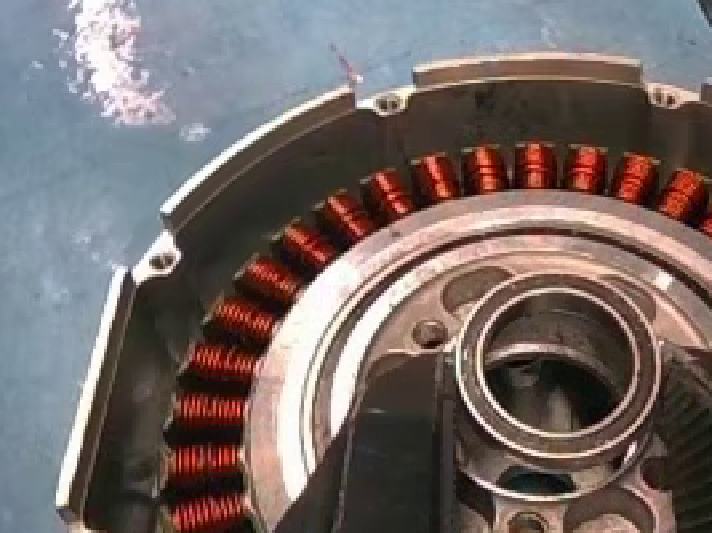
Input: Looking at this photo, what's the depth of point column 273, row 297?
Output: 12.1cm.
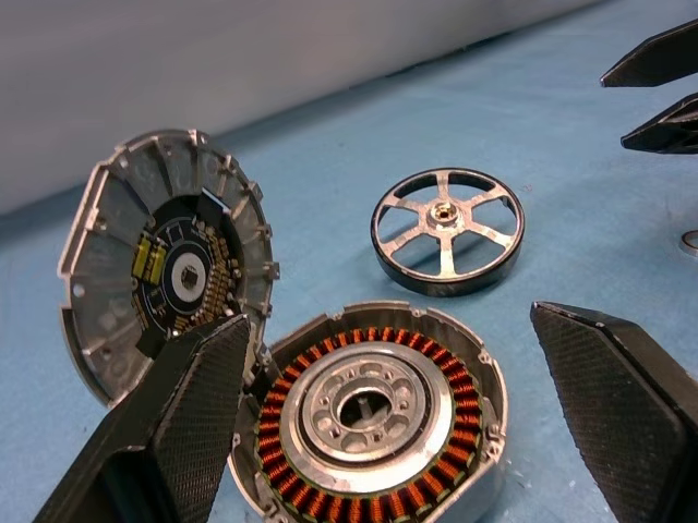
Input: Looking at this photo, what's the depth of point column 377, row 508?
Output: 12.5cm.
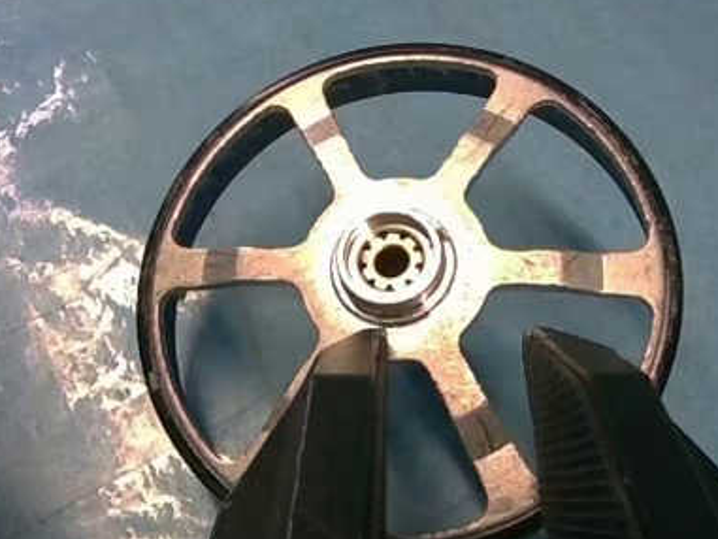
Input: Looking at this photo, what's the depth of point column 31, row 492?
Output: 12.6cm.
